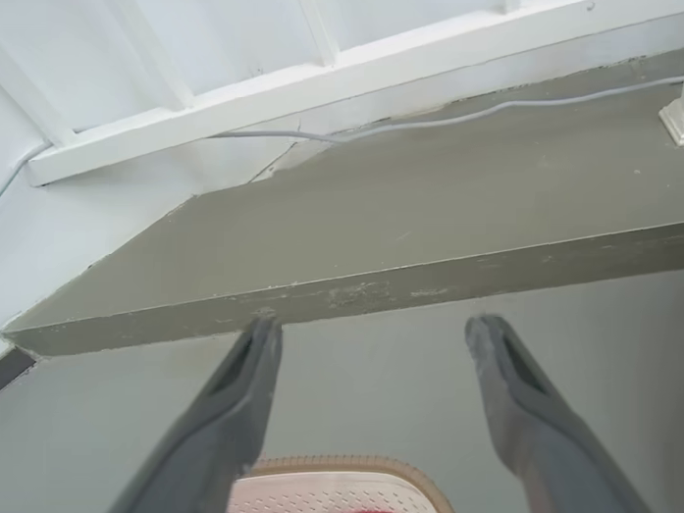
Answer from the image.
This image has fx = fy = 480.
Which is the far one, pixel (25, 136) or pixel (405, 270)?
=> pixel (25, 136)
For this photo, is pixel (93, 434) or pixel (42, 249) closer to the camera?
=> pixel (93, 434)
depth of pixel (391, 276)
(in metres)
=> 0.566 m
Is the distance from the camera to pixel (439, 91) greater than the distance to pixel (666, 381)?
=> yes
